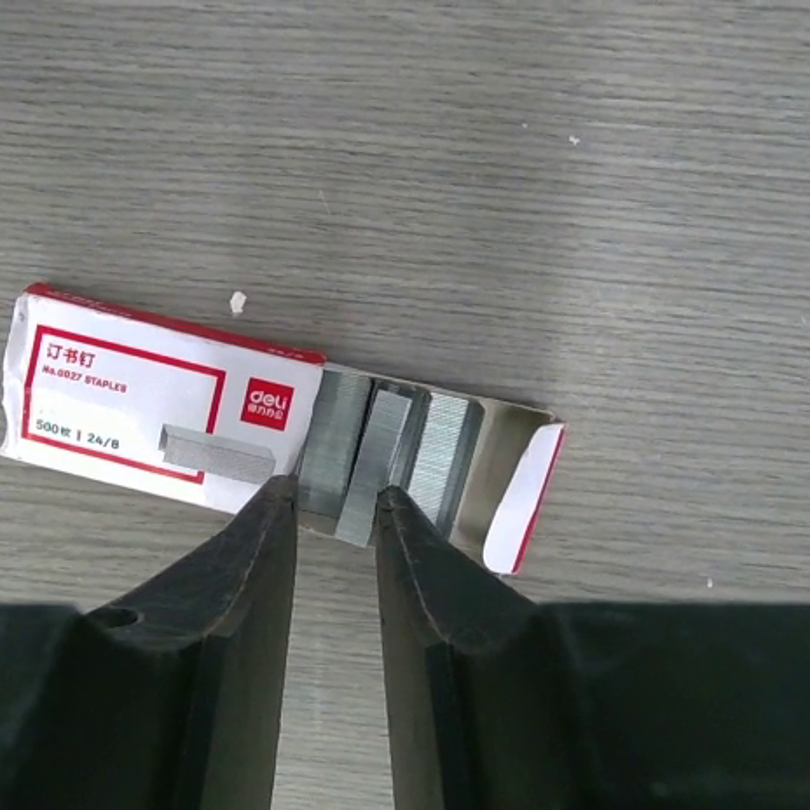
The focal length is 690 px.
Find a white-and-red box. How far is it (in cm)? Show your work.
Pixel: (96, 374)
Edges: (4, 365), (302, 439)
Size in the image = √((302 − 4)² + (439 − 365)²) = 307 px
Real size ≈ 6.7 cm
Distance = focal length × real size / size in the image = 690 × 6.7 / 307 = 15.1 cm
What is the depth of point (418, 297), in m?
0.155
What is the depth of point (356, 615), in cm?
17.3
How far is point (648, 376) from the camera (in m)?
0.157
